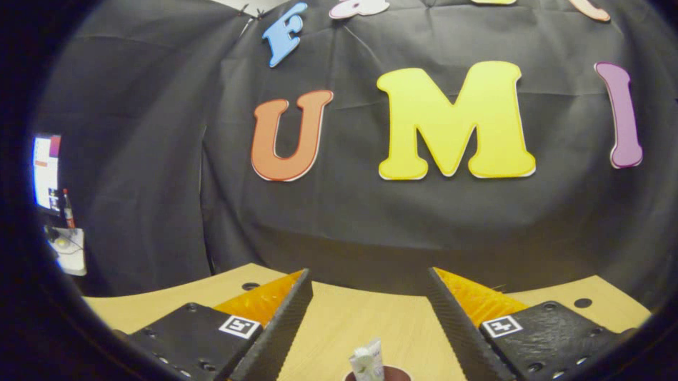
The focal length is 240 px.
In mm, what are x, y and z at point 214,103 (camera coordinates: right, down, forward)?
(-582, -424, 864)

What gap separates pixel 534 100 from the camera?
1.099 ft

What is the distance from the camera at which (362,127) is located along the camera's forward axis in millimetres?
577

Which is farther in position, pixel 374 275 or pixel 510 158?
pixel 374 275

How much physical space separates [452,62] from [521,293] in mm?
709

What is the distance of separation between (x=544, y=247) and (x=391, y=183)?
0.421 metres

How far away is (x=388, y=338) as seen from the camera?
346 millimetres

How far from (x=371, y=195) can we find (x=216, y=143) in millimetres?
687

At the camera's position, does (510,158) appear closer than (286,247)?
Yes

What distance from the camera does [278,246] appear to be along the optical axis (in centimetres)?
69.8

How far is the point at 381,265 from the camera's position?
540mm

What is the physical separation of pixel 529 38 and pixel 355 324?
906 millimetres

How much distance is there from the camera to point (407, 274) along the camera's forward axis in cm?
51.4

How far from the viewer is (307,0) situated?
2.303 ft

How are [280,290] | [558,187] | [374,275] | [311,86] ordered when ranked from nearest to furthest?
[280,290]
[558,187]
[374,275]
[311,86]

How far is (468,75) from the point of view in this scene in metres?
0.418

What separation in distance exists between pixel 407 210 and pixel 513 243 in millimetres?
268

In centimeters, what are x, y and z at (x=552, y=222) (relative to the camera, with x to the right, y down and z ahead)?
(45.7, 9.9, 33.5)

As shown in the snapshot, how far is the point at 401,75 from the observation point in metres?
0.507

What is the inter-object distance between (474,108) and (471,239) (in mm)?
338

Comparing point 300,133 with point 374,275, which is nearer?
point 374,275

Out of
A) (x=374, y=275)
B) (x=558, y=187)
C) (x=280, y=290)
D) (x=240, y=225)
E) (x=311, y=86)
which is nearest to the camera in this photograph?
(x=280, y=290)

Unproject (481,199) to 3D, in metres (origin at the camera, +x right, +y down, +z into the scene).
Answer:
(0.305, 0.029, 0.426)
